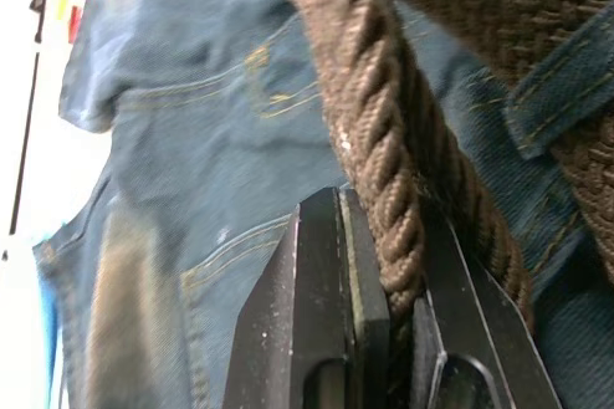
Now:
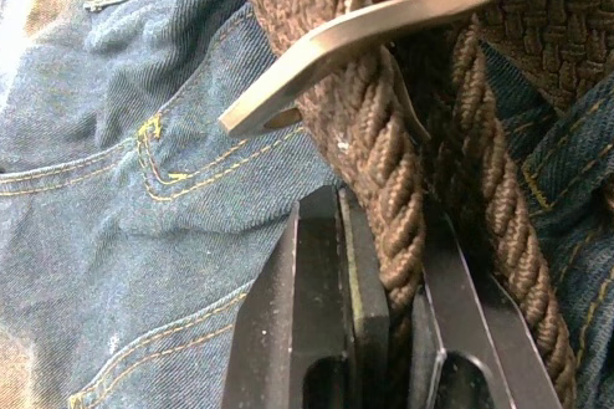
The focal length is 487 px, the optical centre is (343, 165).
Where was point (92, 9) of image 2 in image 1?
out of view
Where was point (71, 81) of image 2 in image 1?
[185, 12]
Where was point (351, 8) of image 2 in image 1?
moved
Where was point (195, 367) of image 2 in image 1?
hidden
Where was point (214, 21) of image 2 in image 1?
out of view
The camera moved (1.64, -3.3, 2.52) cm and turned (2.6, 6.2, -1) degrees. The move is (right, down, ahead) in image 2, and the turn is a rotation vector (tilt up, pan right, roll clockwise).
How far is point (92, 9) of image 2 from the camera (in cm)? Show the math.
Same point in image 1: out of view, so can't triangulate
Estimated depth ≈ 23.1 cm
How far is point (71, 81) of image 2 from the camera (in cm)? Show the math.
Same point in image 1: (185, 12)
Lens distortion: small
Corrected for the turn = (185, 12) rotated by (-2.6, -6.2, 1) degrees = (130, 27)
Disparity in x = 130 − 71 = 59 px
Pixels from centre = 130 − 343 = -213 px
Depth = (focal length × move right − pixels from centre × move ahead) / disparity = (487 × 1.64 − (-213) × 2.52) / 59 = (798.68 − (-536.76)) / 59 = 1335.44 / 59 = 22.6 cm
